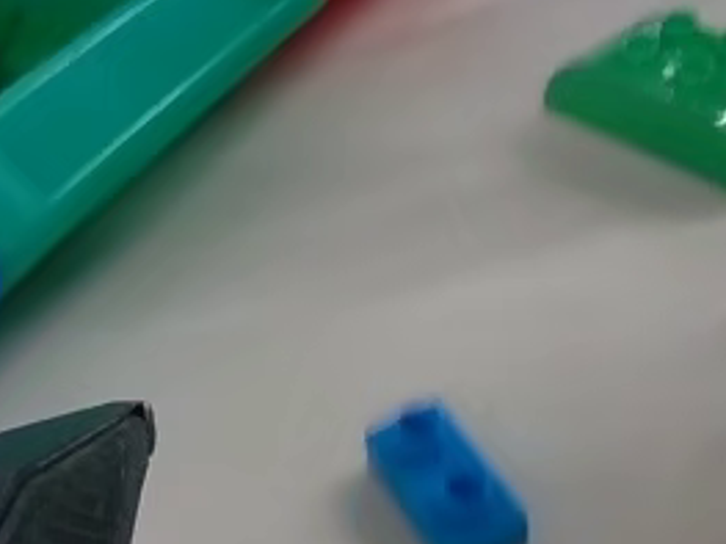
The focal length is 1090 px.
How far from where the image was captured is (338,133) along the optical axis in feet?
0.930

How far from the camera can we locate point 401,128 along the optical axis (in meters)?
0.282

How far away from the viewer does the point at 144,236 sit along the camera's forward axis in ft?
0.856

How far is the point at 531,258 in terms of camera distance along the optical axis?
0.775 feet

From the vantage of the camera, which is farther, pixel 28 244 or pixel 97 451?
pixel 28 244

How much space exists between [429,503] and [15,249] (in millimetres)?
97

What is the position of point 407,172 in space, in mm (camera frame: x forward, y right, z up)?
(267, 11, 24)

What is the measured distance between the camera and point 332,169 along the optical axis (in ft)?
0.892

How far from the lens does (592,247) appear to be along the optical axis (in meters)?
0.237

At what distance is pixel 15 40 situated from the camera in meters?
0.320

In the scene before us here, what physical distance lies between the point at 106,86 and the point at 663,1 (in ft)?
0.520

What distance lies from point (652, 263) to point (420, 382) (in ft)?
0.193

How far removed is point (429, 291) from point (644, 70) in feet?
0.267

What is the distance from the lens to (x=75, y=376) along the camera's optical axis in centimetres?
22.7

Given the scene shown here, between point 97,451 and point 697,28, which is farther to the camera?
point 697,28

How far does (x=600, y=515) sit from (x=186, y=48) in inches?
6.00

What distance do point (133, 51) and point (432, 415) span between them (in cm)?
11.6

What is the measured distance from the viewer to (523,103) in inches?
11.19

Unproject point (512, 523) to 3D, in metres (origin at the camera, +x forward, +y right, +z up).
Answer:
(0.174, 0.024, -0.041)

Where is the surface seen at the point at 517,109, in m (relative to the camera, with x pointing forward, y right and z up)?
(0.282, 0.040, 0.041)
